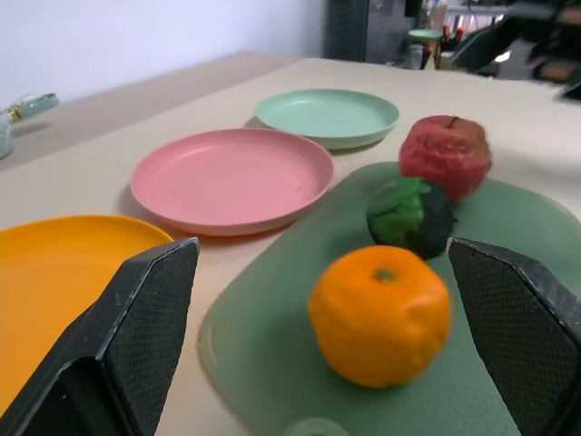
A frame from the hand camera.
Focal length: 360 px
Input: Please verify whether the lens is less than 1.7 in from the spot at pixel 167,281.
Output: No
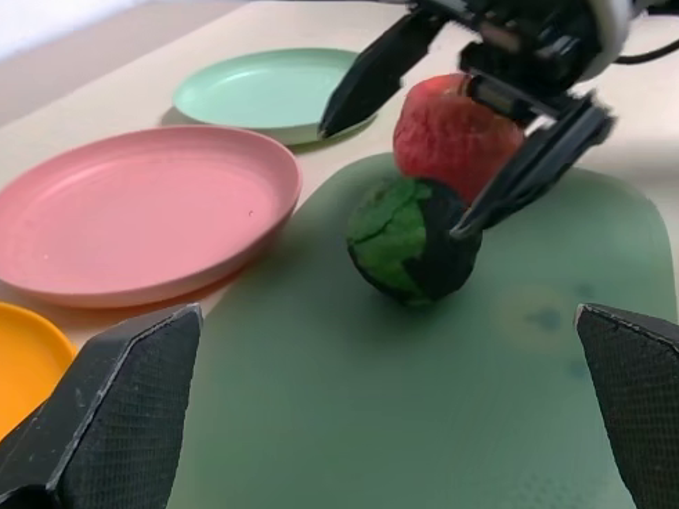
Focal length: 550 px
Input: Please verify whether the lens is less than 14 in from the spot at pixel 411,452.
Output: Yes
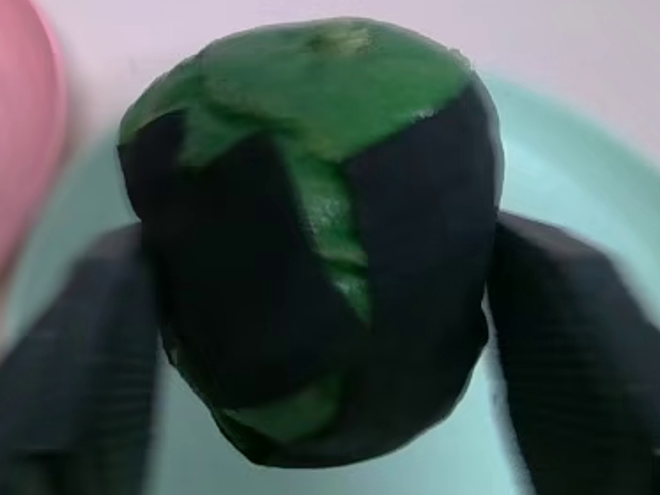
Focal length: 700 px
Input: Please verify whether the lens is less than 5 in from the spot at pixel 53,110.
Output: No
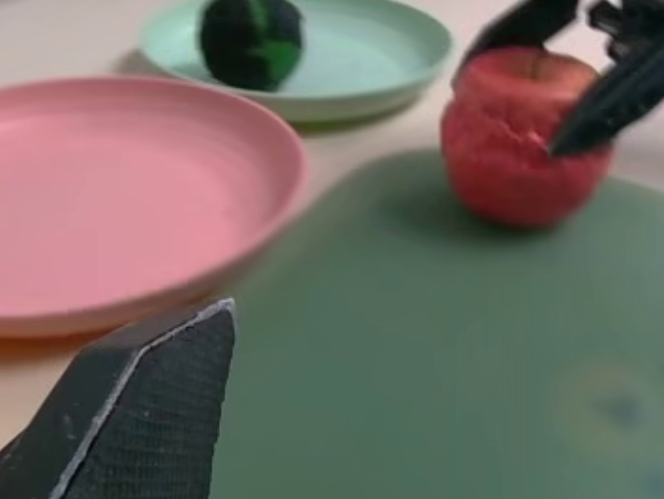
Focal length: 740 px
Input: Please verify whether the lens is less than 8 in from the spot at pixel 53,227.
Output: No
